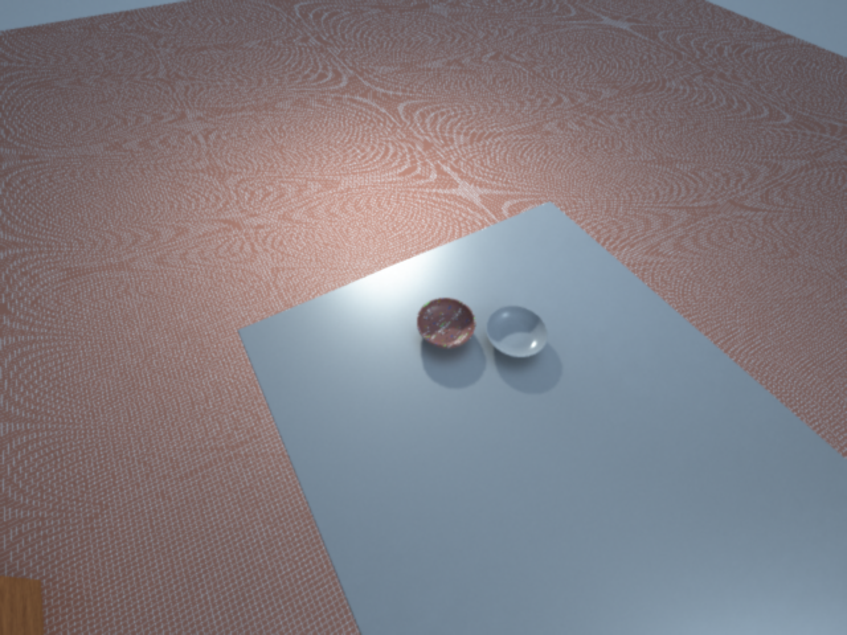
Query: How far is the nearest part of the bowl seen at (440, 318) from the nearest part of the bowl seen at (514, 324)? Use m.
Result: 0.022 meters
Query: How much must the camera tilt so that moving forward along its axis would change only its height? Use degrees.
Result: 36°
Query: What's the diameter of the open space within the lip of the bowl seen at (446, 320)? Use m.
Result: 0.124 meters
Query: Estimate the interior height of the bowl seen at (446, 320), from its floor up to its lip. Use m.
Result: 0.030 meters
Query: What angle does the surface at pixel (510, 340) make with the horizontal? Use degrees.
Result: 1°
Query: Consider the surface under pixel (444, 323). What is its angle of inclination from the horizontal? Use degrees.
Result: 0°
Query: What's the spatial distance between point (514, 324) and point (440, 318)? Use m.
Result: 0.170 meters
